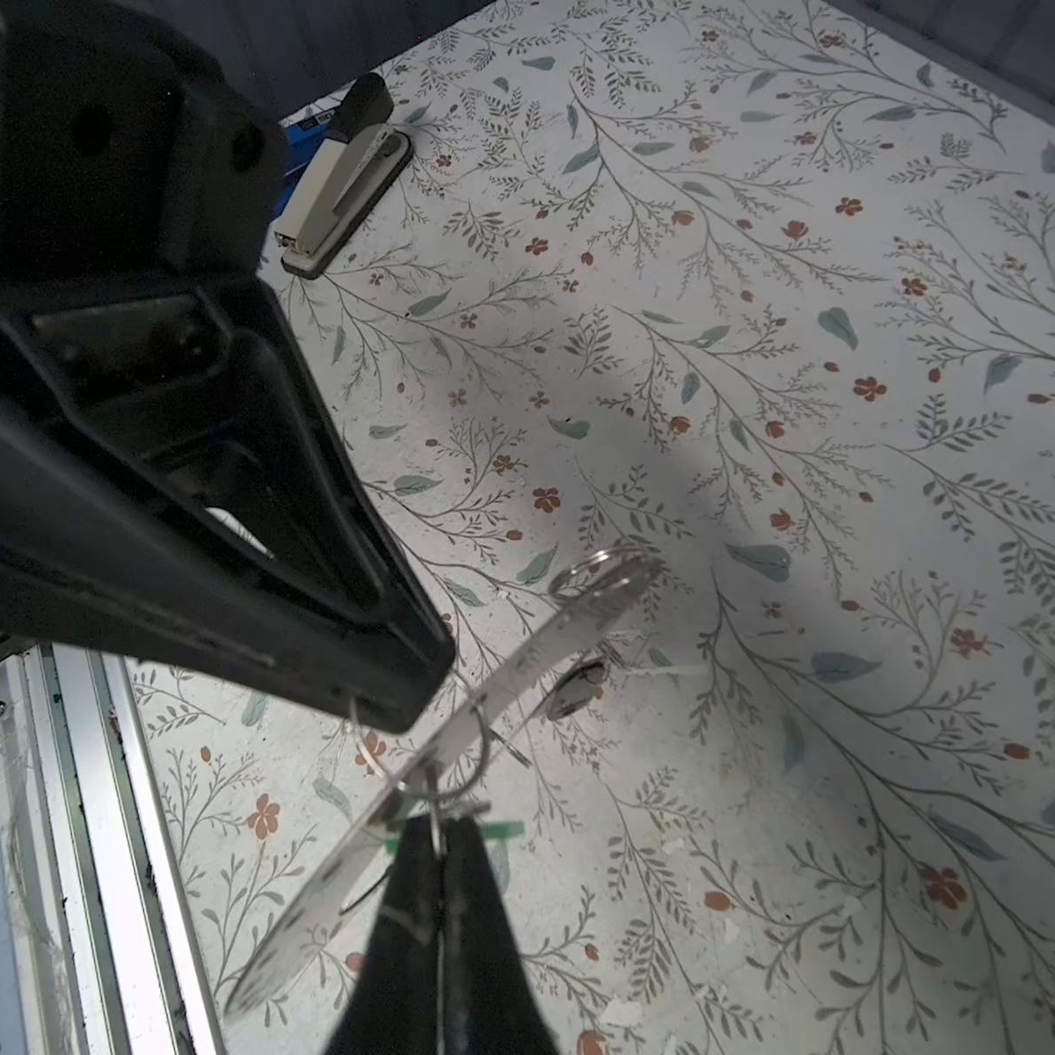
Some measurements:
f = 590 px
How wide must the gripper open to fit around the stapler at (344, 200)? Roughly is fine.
roughly 6 cm
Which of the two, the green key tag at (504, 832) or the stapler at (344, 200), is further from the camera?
the stapler
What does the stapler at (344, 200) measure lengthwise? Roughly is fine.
roughly 15 cm
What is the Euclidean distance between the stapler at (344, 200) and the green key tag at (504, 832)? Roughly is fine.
roughly 44 cm
